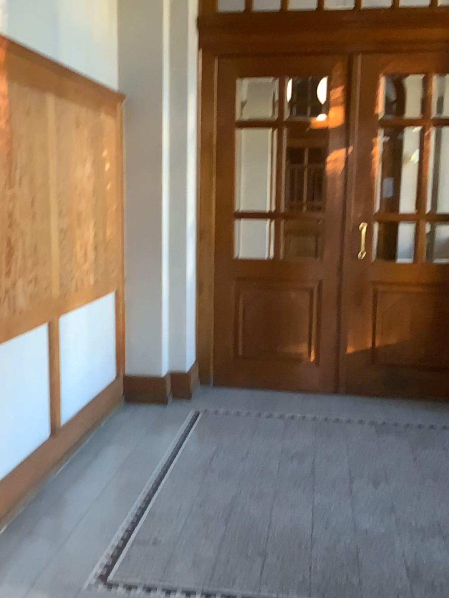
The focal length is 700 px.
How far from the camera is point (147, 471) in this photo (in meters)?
3.99

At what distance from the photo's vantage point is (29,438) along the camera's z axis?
3631mm

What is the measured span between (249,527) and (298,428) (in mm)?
1447

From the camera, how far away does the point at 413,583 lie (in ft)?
9.51

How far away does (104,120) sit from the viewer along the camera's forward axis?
15.2 ft

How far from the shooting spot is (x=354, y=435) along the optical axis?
4605 mm

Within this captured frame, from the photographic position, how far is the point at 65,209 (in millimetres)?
3953

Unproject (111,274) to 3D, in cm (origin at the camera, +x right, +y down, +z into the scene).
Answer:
(-80, -17, 492)

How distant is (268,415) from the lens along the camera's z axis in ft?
16.4

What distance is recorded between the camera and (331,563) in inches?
119

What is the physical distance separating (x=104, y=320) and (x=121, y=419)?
0.71 metres

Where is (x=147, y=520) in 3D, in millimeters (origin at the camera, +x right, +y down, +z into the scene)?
(-373, 1072, 3383)

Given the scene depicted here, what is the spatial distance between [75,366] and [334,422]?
5.99 ft

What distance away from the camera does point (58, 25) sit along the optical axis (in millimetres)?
3820

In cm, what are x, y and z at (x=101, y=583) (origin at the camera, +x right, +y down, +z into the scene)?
(-50, 115, 283)
